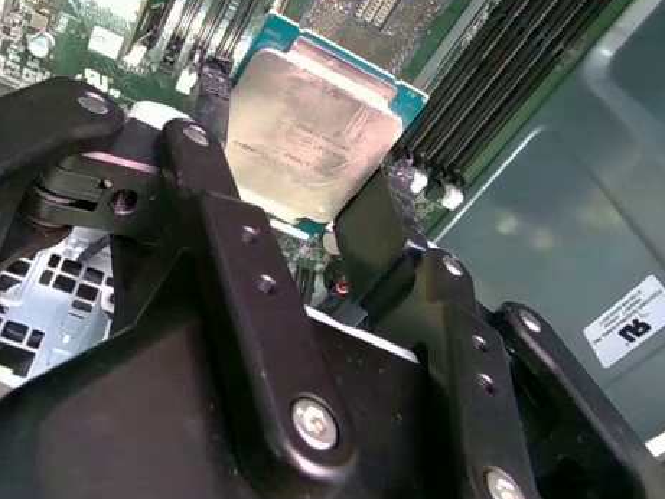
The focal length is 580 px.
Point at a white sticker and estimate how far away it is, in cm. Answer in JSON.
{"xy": [648, 307], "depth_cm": 17.5}
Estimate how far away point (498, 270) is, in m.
0.245
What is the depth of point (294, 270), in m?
0.336
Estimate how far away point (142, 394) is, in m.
0.064
